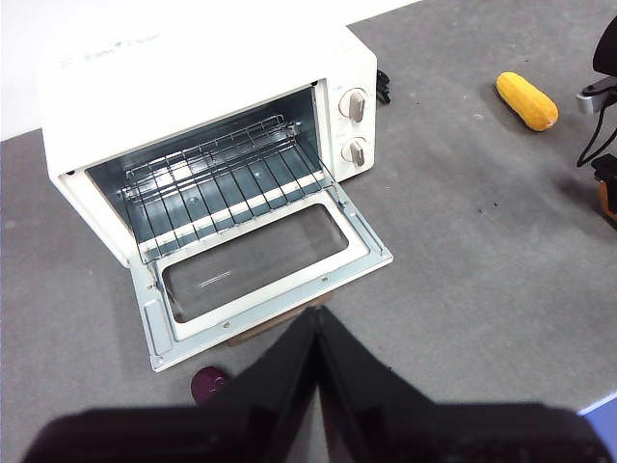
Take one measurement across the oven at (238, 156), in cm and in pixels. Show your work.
Real span ≈ 35.6 cm
Edges: (91, 225), (374, 93)
Span in pixels = √((374 - 91)² + (225 - 93)²) = 312 px
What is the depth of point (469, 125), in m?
0.695
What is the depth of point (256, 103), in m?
0.460
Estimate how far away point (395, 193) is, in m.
0.630
